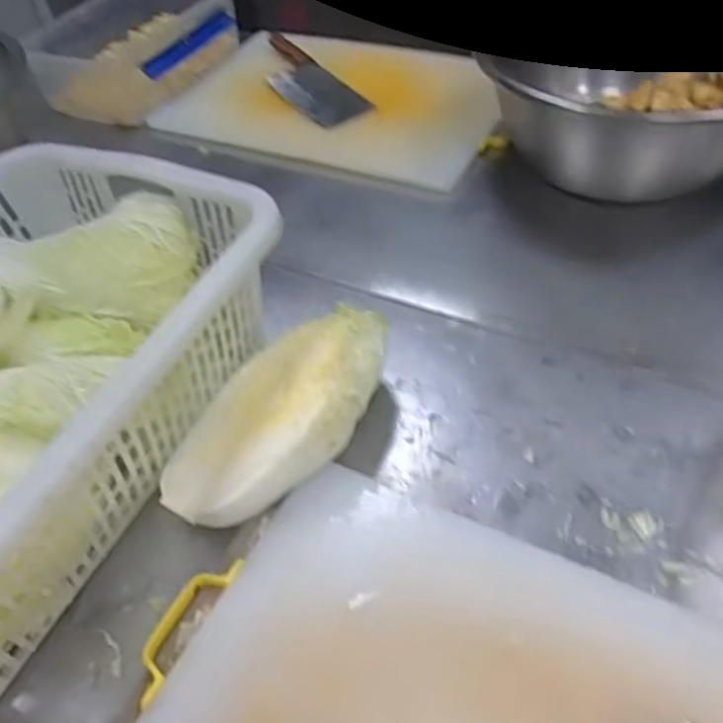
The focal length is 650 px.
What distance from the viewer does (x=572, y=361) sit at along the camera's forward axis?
0.66 m

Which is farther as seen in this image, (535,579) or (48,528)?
(535,579)

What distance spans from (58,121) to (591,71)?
2.734 ft

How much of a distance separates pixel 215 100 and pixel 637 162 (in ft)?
2.21

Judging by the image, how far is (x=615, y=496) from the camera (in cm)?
56.9

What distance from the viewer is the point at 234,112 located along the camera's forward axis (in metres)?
1.05

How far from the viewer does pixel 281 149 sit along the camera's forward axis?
0.99 meters

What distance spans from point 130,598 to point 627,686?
0.40 m

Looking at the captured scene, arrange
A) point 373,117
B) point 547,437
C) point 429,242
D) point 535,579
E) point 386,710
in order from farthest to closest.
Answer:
point 373,117
point 429,242
point 547,437
point 535,579
point 386,710

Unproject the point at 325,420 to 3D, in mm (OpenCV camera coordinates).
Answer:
(-30, 50, 550)

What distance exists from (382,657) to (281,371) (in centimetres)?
26.4

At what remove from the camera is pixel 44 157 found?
2.393ft

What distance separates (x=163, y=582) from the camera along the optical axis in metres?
0.56

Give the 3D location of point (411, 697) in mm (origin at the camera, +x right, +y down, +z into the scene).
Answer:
(36, 245, 474)

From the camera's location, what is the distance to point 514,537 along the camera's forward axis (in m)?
0.55

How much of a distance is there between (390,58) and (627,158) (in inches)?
18.90

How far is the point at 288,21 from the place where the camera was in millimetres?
2059

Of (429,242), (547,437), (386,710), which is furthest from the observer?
(429,242)

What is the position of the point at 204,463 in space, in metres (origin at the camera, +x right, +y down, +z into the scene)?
(-0.137, 0.090, 0.571)

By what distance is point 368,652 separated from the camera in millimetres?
487

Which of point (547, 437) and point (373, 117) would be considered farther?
point (373, 117)

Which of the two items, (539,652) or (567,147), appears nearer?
(539,652)

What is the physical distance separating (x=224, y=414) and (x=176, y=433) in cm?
4.7
